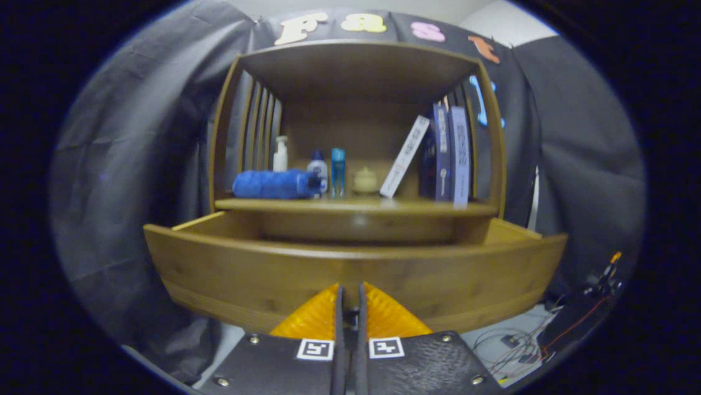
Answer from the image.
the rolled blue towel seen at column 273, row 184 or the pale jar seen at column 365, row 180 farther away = the pale jar
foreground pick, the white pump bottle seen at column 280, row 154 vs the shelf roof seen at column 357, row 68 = the shelf roof
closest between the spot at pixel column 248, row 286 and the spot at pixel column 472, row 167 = the spot at pixel column 248, row 286
